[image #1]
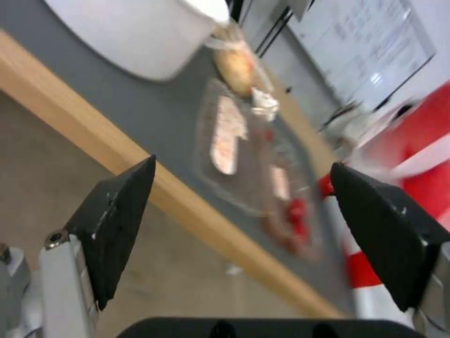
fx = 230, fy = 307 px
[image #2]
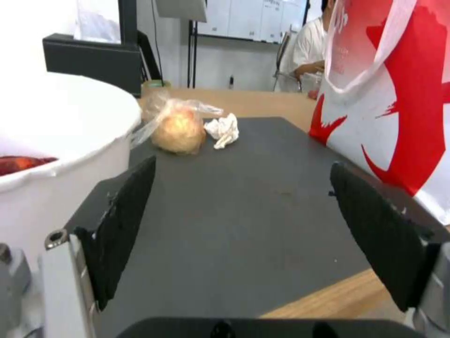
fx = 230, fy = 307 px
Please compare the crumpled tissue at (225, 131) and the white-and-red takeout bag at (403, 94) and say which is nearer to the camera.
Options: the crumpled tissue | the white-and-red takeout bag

the white-and-red takeout bag

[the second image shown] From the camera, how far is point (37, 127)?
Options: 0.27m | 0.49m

0.27m

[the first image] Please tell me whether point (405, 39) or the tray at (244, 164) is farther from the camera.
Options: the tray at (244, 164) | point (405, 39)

point (405, 39)

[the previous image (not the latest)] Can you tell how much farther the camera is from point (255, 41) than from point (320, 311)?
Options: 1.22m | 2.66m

2.66m

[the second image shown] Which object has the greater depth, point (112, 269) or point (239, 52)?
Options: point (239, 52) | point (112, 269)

point (239, 52)

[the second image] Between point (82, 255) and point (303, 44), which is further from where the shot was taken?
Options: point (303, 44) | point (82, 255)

point (303, 44)

